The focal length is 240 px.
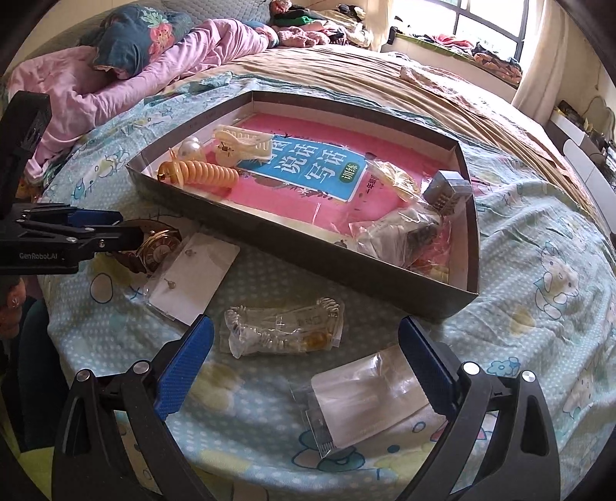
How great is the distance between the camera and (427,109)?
15.48 inches

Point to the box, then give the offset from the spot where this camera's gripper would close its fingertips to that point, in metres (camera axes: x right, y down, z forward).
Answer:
(293, 247), offset (-0.008, -0.040, 0.010)

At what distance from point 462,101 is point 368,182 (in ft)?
2.054

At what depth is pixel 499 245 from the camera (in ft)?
0.552

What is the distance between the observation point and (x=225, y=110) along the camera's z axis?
0.266 metres

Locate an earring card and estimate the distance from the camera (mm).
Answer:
(193, 278), 138 mm

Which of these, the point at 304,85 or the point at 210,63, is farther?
the point at 210,63

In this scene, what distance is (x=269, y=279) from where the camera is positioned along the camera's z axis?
152mm

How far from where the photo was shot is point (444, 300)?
0.118 meters

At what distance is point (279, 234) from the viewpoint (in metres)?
0.134

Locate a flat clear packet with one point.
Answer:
(370,397)

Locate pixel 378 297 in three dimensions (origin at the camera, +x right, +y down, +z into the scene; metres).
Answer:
(0.046, 0.028, 0.144)

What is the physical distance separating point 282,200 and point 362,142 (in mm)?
146

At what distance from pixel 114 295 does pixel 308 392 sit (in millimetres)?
153

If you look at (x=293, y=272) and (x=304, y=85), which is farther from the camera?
(x=304, y=85)

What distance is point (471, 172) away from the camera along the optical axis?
24.3 centimetres

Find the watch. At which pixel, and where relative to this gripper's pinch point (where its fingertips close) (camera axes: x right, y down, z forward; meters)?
(160, 247), offset (-0.098, -0.041, 0.008)

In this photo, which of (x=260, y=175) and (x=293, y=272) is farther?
(x=260, y=175)

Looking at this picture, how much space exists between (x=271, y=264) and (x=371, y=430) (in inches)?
4.68

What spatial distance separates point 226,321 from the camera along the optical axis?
0.399 feet

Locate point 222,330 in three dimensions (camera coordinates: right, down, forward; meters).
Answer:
(-0.049, 0.045, 0.127)
